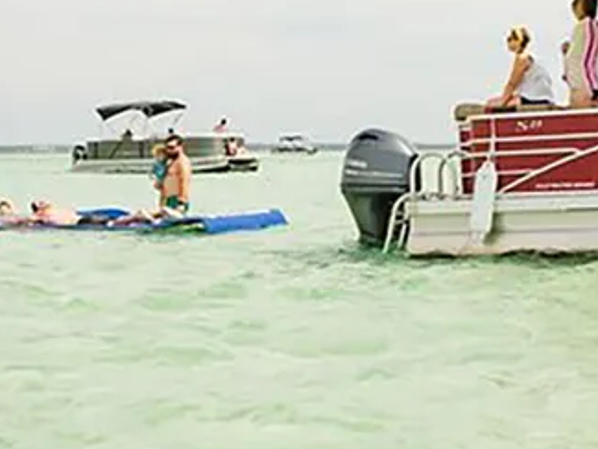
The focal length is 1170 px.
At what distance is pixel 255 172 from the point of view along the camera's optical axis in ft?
219

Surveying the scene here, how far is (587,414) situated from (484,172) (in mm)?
6853

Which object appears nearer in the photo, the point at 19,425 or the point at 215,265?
the point at 19,425

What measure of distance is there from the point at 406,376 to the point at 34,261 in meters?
8.65

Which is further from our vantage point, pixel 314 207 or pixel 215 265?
pixel 314 207

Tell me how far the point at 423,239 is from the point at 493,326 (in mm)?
4485

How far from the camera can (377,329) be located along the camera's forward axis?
8.81 meters

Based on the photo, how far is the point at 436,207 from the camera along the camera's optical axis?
12954 millimetres

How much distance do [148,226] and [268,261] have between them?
14.0 feet

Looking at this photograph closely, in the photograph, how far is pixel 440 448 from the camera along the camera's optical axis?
17.7 feet

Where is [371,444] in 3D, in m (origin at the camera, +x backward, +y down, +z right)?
(-5.50, 1.00, 0.35)

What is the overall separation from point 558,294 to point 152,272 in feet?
16.2

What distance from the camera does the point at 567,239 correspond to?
12.2 m

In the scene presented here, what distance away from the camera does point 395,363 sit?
24.5 feet

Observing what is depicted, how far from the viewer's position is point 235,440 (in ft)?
18.6

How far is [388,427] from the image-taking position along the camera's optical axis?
19.1ft

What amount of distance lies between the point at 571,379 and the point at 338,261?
7.27 meters

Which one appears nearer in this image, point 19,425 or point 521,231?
point 19,425

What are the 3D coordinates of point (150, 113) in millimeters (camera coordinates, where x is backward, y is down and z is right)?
(-56426, -5220, -6775)

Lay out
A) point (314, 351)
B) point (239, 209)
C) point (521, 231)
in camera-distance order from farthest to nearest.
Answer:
1. point (239, 209)
2. point (521, 231)
3. point (314, 351)

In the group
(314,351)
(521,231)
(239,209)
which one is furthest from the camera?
(239,209)

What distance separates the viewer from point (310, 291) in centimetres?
1128

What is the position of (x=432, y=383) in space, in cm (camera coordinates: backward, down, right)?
(-680, 91, 77)
